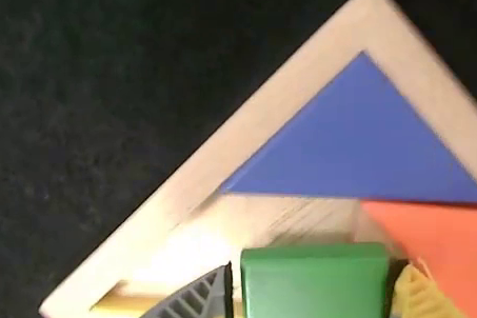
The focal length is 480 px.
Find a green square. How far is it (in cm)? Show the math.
Position in the image: (315, 310)
Edges: (244, 310), (382, 310)
Size in pixels = 382 - 244 = 138 px
True size ≈ 3.4 cm
Depth = focal length · true size / size in pixels = 480 · 3.4 / 138 = 11.8 cm
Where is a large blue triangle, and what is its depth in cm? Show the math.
Position in the image: (361, 138)
Edges: (353, 197), (360, 53)
Size in pixels = √((360 - 353)² + (197 - 53)²) = 144 px
True size ≈ 3.4 cm
Depth = focal length · true size / size in pixels = 480 · 3.4 / 144 = 11.3 cm
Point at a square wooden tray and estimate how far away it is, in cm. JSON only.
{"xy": [138, 253], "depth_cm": 12.7}
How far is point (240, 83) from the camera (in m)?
0.113
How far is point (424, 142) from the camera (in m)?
0.112
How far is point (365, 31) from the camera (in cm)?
10.1
